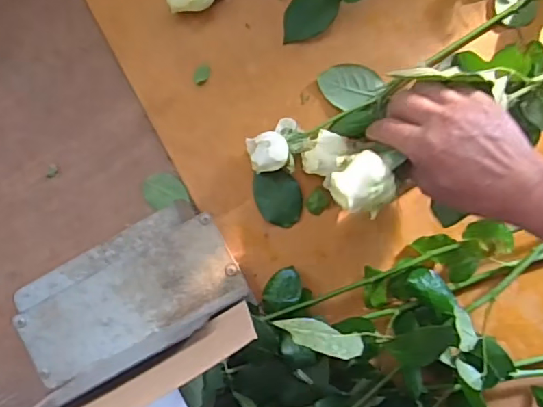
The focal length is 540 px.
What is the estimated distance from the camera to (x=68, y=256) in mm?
529

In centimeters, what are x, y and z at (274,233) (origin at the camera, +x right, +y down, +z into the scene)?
(0.0, 3.0, 54.4)

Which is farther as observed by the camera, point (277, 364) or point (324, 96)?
point (324, 96)

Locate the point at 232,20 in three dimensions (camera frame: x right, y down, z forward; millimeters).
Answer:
(-42, -189, 551)

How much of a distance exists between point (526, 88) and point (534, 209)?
14.7 cm

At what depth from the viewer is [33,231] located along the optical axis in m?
0.525

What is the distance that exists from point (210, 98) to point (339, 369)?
0.294 metres

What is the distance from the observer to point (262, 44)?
1.807 ft

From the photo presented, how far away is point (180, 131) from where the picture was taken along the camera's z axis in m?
0.541

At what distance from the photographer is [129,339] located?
0.506 metres

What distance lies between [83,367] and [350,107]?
361 mm

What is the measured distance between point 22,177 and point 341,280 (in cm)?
33.7

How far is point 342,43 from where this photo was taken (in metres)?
0.555

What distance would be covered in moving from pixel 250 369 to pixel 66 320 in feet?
0.592

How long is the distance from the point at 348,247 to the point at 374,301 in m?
0.056

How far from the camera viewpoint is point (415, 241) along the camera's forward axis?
1.790 feet

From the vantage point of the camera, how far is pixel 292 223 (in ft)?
1.789

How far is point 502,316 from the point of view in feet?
1.848

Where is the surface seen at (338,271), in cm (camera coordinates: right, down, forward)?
(6.3, 6.6, 54.8)
